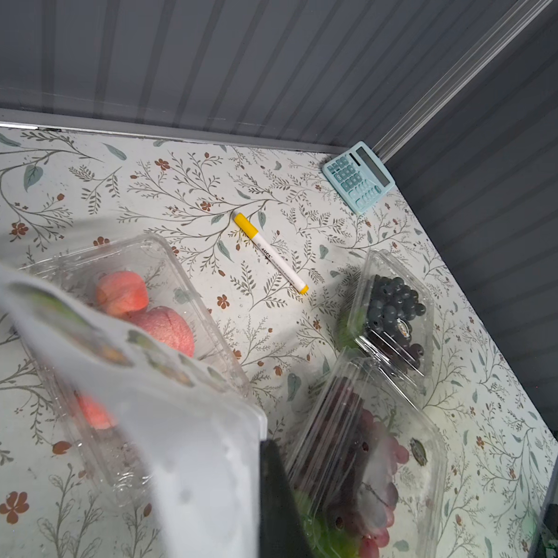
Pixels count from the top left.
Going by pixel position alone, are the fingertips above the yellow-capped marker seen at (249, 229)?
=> nope
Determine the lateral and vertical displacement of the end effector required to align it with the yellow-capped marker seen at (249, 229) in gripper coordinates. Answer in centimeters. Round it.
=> left: 1 centimeter, then down: 5 centimeters
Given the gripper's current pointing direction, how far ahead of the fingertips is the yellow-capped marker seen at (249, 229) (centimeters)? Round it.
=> 35 centimeters
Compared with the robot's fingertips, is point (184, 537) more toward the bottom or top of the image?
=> bottom
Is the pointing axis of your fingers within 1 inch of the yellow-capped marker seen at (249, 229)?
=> nope
